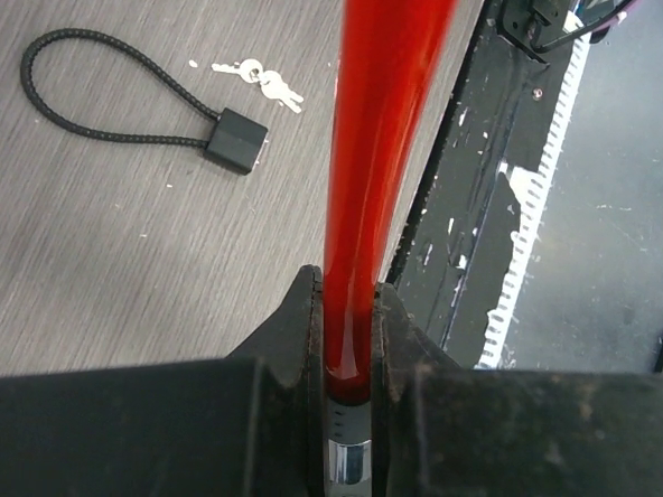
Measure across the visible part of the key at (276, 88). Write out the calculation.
Actual size ≈ 3.6 cm
Edges: (262, 74), (300, 112)
Size in pixels = sqrt((300 - 262)^2 + (112 - 74)^2) = 54 px
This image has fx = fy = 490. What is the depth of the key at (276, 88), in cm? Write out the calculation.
Depth = focal length * actual size / size in pixels = 490 * 3.6 / 54 = 32.7 cm
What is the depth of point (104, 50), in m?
0.289
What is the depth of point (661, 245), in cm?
55.8
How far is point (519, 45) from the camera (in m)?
0.443
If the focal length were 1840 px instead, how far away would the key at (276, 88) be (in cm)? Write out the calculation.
Depth = focal length * actual size / size in pixels = 1840 * 3.6 / 54 = 122.7 cm
